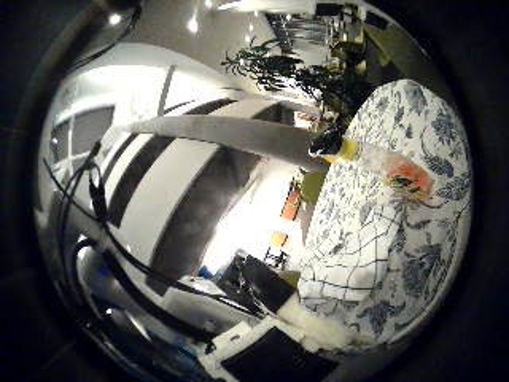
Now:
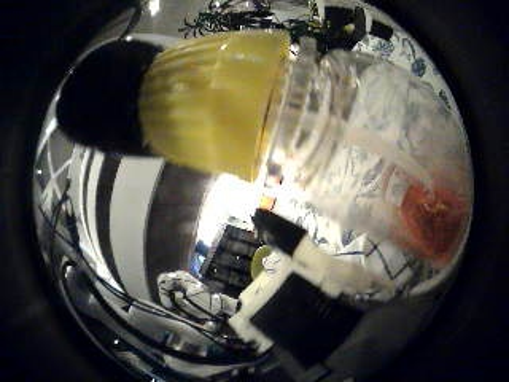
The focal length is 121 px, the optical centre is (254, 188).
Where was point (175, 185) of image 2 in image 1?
[196, 205]
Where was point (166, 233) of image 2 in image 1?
[176, 248]
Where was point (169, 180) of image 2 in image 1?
[192, 199]
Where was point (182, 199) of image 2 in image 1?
[199, 220]
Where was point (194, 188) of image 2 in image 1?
[212, 212]
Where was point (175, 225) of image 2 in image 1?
[187, 243]
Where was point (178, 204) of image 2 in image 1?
[195, 224]
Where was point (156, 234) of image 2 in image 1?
[167, 247]
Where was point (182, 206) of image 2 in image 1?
[197, 226]
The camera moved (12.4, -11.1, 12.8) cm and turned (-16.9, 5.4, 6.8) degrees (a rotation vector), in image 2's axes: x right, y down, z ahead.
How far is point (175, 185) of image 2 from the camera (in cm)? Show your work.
In image 1: (196, 205)
Lens distortion: too large to triangulate
Depth: about 192.0 cm
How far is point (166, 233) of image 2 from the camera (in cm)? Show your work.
In image 1: (176, 248)
Lens distortion: too large to triangulate
Depth: about 190.2 cm
